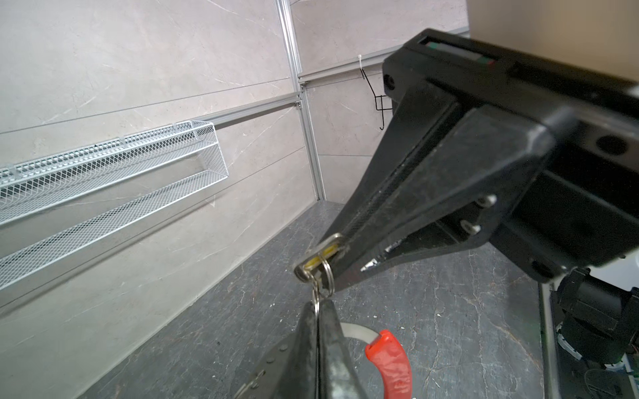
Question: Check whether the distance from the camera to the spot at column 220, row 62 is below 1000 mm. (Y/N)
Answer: Y

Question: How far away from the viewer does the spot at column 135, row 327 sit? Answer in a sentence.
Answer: The depth of the spot at column 135, row 327 is 21.5 in.

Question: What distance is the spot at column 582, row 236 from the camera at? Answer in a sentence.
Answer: In this image, the depth of the spot at column 582, row 236 is roughly 3.0 in.

